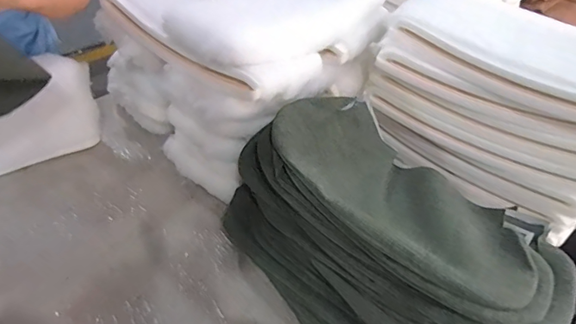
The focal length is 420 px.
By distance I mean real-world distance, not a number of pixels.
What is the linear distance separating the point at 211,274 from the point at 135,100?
447 mm

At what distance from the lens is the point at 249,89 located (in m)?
0.672

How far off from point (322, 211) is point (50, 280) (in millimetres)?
492

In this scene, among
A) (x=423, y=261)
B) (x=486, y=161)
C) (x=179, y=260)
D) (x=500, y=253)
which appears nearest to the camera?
(x=423, y=261)

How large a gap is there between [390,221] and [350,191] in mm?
78

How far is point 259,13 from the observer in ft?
2.401

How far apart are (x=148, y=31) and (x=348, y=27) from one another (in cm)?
38.2

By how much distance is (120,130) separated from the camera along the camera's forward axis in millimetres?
995

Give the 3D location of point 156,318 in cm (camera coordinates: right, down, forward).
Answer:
(-21.9, 25.9, 68.3)

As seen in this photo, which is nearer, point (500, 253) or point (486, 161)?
point (500, 253)

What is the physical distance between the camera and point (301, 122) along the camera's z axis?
73.1 centimetres

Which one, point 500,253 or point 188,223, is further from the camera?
point 188,223

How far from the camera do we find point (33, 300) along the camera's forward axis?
0.678 meters

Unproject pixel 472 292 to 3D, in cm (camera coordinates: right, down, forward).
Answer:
(23.3, 16.7, 57.9)

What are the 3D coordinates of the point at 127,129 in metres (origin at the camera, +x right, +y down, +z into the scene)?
(-0.395, -0.079, 0.998)

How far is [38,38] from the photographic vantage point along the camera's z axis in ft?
2.806

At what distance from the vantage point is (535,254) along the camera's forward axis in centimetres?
68.9

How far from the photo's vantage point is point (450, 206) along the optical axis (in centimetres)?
72.7

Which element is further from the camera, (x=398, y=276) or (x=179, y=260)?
(x=179, y=260)

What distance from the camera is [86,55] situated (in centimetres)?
256.2

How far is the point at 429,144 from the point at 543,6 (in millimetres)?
2053

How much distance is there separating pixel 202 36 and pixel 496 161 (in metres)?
0.594

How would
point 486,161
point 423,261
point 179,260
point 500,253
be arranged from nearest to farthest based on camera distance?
point 423,261 → point 500,253 → point 179,260 → point 486,161
